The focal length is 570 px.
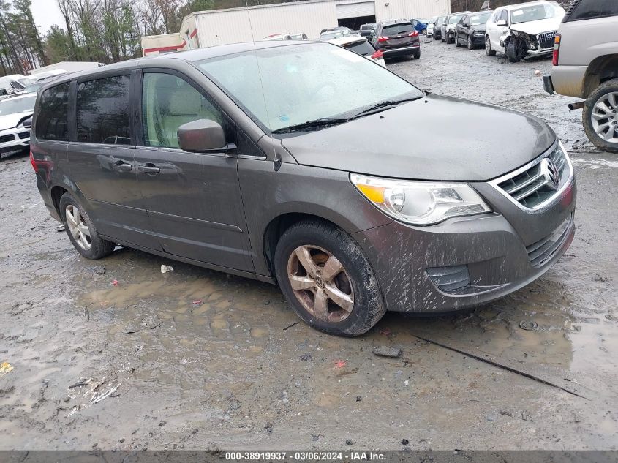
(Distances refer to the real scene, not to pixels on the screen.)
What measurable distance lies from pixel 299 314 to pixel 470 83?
12166 mm

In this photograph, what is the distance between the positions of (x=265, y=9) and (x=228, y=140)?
139 feet

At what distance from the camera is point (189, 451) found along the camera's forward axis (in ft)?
9.12

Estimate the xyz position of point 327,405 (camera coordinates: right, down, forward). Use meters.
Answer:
(0.10, 0.91, 2.96)

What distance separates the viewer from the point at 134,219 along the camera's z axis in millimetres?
4664

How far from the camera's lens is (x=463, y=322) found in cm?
352

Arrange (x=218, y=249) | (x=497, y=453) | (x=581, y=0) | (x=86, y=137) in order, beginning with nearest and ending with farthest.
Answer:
(x=497, y=453), (x=218, y=249), (x=86, y=137), (x=581, y=0)

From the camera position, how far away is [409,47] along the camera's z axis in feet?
77.2

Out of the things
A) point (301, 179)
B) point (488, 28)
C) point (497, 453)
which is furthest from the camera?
point (488, 28)

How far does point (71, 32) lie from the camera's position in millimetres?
68938

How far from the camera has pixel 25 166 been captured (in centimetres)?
1328

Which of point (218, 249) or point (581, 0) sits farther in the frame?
point (581, 0)

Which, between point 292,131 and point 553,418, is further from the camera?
point 292,131

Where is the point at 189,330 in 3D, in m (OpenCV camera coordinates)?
(-0.84, 0.70, 3.98)

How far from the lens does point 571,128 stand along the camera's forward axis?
834 centimetres

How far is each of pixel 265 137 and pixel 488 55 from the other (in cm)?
1838

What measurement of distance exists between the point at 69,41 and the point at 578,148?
71991 millimetres

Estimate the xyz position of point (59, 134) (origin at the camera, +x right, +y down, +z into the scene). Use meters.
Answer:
(-2.32, -0.90, 5.29)

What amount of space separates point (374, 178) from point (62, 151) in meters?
3.43

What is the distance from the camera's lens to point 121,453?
2838 millimetres

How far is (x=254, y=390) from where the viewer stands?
10.4 ft

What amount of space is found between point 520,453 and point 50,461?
2265mm

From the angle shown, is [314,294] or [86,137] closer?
[314,294]
